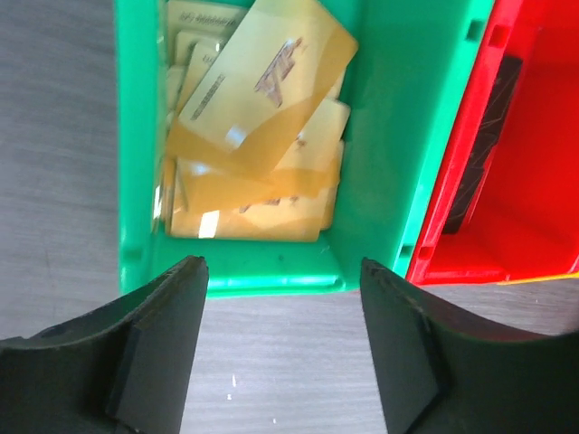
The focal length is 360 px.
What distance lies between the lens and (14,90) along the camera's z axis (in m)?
0.16

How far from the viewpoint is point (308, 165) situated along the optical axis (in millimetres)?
198

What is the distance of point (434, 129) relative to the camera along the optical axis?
0.449 feet

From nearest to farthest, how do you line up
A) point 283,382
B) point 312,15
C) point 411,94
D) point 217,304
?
point 411,94 < point 312,15 < point 217,304 < point 283,382

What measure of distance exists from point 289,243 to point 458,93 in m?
0.12

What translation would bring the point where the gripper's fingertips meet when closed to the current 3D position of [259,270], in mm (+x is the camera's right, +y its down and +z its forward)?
(-13, 9, 41)

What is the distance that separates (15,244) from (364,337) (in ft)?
0.81

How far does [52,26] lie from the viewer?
6.00 inches

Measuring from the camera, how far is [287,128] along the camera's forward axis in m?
0.18

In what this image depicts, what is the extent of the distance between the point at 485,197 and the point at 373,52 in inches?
5.55

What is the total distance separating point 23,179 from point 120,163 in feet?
0.33

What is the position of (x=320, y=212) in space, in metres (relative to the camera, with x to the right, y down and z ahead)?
(0.018, -0.004, 0.214)

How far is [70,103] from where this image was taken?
16.6cm

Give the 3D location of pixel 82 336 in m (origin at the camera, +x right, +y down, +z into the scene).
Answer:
(-0.038, 0.022, 0.065)

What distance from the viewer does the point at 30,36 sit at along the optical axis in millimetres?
152

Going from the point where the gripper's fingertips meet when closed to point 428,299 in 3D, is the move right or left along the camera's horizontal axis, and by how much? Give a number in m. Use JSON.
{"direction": "right", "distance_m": 0.040}

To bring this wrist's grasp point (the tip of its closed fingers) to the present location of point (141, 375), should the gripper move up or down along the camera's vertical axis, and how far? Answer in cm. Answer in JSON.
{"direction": "down", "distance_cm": 1.7}

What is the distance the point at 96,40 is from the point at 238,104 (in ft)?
0.23

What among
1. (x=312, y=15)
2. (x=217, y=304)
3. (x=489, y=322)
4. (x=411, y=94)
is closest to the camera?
(x=489, y=322)

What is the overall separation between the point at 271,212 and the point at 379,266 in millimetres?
91

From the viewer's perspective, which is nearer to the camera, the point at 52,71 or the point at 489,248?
the point at 52,71

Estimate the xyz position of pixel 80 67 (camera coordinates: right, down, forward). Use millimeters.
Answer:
(-96, -70, 161)

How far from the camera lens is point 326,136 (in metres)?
0.19

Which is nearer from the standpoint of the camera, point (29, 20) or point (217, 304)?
point (29, 20)

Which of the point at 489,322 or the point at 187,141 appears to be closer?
the point at 489,322

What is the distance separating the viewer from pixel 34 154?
0.17 metres

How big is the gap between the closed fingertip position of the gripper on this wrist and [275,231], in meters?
0.06
